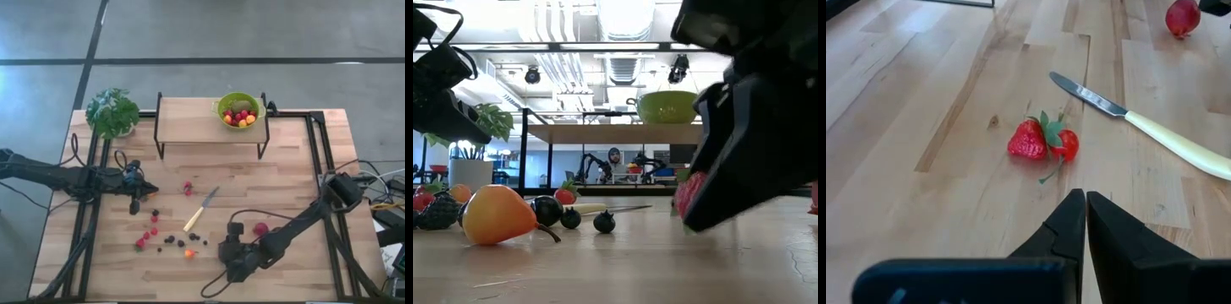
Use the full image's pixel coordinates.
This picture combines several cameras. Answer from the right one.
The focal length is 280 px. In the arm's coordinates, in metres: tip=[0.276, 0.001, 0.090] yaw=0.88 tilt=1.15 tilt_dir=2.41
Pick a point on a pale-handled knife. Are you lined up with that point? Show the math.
Pale-handled knife: at (1147, 125)
Where the gripper would land if lowered straight down: (1066, 284)
Gap right in the image ≈ 0.076 m
Gap up in the image ≈ 0.138 m
Image right, in the arm's axes = (cos(yaw), sin(yaw)) = (cos(0.88), sin(0.88)) = (0.637, 0.771)
Image up, in the arm's axes = (-sin(yaw), cos(yaw)) = (-0.771, 0.637)
Move = gap right * image right + gap up * image up = 0.076 * (0.637, 0.771) + 0.138 * (-0.771, 0.637) = (-0.058, 0.147) m
New position = tip + move = (0.276, 0.001) + (-0.058, 0.147) = (0.218, 0.148) m
Length of the move = sqrt((-0.058)^2 + 0.147^2) = 0.158 m
Lined up (within 0.02 m)? 0.158 >= 0.02, so no
